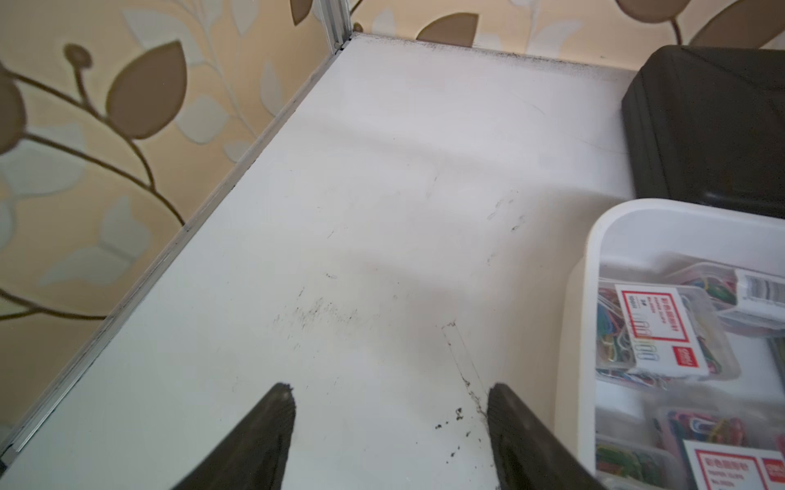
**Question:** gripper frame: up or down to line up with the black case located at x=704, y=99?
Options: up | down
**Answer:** up

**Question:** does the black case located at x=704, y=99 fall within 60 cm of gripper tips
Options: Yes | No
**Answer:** Yes

